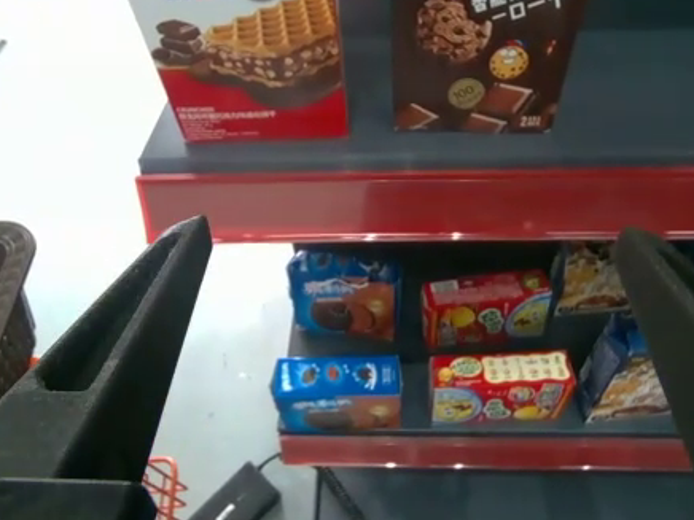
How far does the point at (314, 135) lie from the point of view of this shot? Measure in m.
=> 0.279m
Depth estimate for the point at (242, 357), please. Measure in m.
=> 1.233m
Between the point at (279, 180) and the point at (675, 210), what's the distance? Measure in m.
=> 0.212m
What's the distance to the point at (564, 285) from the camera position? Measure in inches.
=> 23.2in
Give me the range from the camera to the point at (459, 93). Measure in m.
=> 0.255m
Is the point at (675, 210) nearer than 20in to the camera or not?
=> Yes
